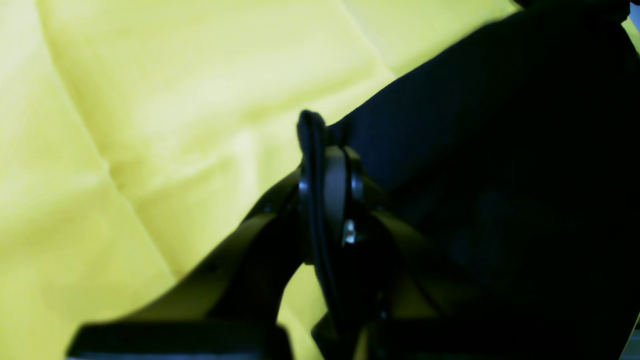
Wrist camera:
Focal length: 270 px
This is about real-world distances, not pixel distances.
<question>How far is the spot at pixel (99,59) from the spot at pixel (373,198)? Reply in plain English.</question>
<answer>The distance is about 21.3 centimetres.</answer>
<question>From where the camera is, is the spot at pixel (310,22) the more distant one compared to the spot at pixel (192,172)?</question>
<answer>yes</answer>
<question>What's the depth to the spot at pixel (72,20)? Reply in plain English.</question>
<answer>It's about 18.5 centimetres away.</answer>
